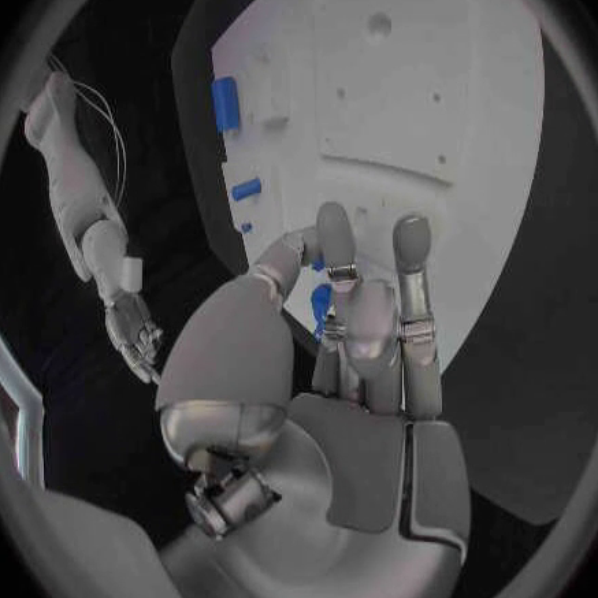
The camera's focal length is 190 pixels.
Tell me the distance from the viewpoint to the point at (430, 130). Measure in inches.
Roughly 2.9 inches.
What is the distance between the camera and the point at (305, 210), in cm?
Roughly 19.5 centimeters.
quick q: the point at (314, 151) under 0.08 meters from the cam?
No.
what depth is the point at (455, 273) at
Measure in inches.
Roughly 4.2 inches.
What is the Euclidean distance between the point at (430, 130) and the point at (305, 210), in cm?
Roughly 13.9 centimeters.
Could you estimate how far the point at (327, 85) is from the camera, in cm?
Roughly 10.3 centimeters.
